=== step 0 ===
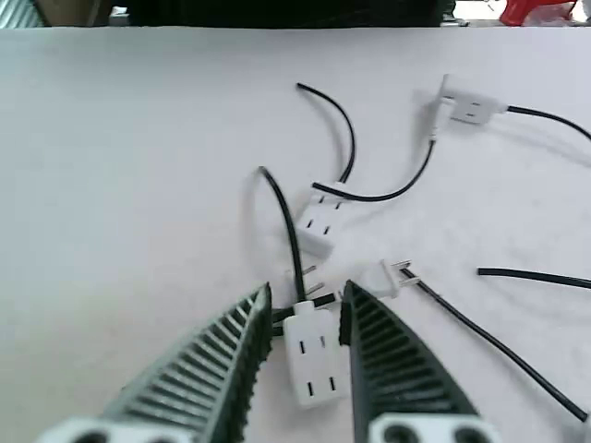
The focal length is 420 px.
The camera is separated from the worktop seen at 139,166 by 346 millimetres.
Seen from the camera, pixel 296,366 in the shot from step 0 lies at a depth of 250 millimetres.
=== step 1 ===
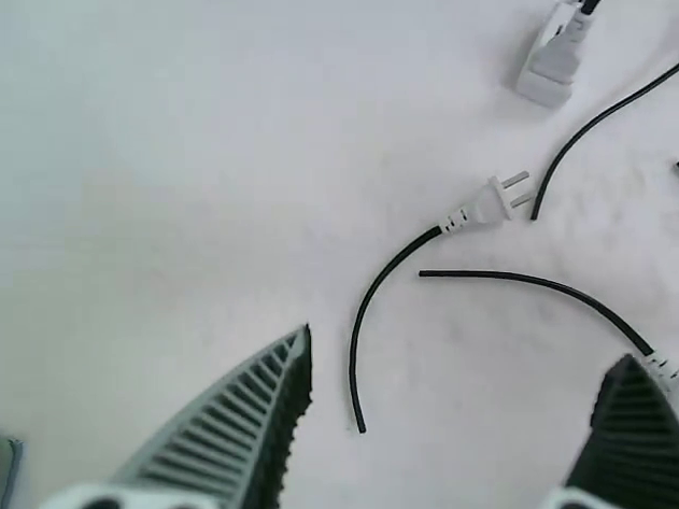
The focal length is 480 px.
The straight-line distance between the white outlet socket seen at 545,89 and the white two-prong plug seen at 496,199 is 68 millimetres.
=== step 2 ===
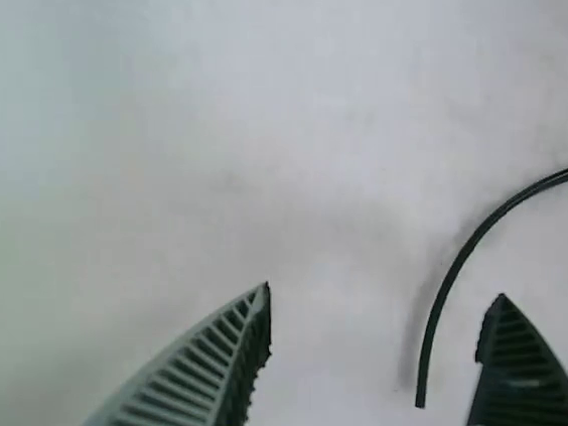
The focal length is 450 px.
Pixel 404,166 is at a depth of 167 millimetres.
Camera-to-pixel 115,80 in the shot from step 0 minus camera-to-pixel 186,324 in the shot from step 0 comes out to 131 millimetres.
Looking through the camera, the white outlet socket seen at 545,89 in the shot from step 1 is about 271 millimetres away.
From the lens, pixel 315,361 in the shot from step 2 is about 159 millimetres away.
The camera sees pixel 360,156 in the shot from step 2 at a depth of 169 millimetres.
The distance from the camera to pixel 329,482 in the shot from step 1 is 259 millimetres.
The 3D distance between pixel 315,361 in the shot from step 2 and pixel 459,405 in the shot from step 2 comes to 51 millimetres.
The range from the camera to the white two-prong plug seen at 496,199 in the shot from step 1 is 264 millimetres.
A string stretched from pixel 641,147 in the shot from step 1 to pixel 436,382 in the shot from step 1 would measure 168 millimetres.
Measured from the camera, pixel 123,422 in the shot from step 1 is 279 millimetres away.
